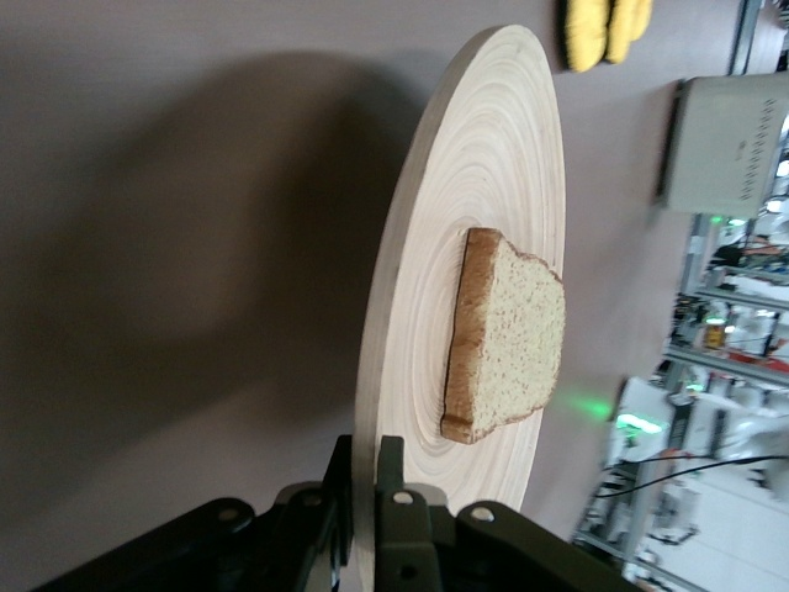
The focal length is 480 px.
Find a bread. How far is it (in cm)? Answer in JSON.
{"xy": [518, 339], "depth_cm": 28.5}
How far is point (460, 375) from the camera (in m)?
0.249
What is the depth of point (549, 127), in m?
0.277
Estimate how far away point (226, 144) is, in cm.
18.7
